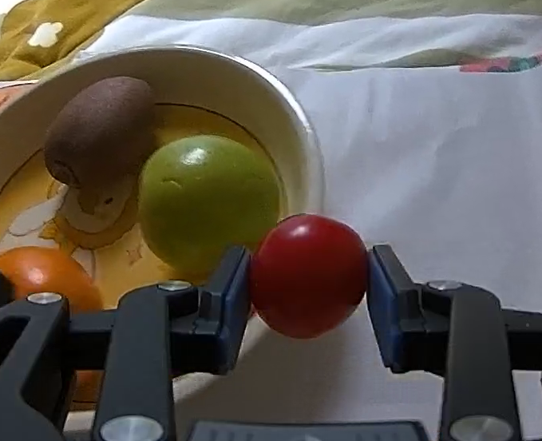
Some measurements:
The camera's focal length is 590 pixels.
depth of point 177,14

Point 177,14 sits about 0.675m away.

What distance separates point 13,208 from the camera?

About 0.296m from the camera.

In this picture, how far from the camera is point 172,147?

Roughly 0.233m from the viewpoint.

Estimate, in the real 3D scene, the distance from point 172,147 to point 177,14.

Somewhere around 0.497m.

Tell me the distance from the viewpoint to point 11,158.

The camera is 0.305m from point 11,158.

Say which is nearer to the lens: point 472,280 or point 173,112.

Point 472,280 is closer.

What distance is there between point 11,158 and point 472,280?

0.242m or so.

